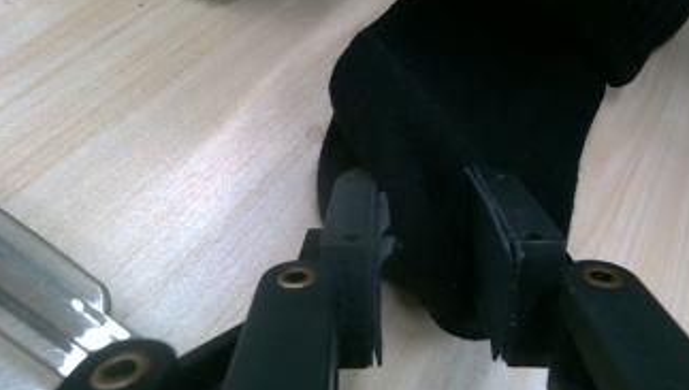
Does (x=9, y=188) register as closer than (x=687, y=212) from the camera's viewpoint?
Yes

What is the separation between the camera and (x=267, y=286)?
0.226 ft

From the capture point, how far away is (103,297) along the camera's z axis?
0.10 metres

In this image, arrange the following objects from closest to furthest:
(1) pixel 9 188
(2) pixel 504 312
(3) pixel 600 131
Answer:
(2) pixel 504 312 < (1) pixel 9 188 < (3) pixel 600 131

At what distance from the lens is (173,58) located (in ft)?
0.42

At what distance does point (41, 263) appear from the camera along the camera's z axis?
0.10m

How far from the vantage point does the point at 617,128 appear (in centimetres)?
16.6

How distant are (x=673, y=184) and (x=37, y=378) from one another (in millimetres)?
195

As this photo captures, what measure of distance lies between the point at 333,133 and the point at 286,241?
1.27 inches

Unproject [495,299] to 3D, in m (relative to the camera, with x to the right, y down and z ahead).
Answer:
(0.025, 0.017, 0.075)

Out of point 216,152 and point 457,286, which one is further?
point 216,152

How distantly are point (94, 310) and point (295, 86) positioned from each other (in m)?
0.08

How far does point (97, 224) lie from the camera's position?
105mm

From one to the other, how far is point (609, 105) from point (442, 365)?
0.407 ft

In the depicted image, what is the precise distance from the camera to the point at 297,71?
137mm

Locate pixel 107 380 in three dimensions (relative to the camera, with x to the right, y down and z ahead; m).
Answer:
(-0.028, 0.022, 0.058)

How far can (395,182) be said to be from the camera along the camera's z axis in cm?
9.1
